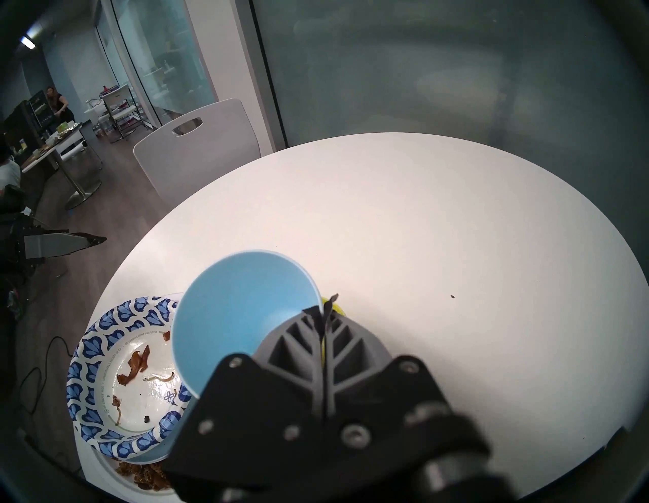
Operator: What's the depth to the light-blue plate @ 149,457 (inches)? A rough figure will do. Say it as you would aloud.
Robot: Seven inches
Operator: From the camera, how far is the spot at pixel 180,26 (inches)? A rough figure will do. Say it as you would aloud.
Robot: Fifty inches
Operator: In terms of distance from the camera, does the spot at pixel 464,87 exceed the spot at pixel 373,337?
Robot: Yes
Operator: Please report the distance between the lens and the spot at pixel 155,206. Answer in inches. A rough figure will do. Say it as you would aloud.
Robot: Eighty-one inches
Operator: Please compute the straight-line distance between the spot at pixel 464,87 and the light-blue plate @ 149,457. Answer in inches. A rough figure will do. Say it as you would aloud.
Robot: Thirty-three inches
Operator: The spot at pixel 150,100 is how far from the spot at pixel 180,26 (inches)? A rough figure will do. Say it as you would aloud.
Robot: One hundred inches
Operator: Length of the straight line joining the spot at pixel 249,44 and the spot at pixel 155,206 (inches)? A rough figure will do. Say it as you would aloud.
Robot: Sixty-eight inches
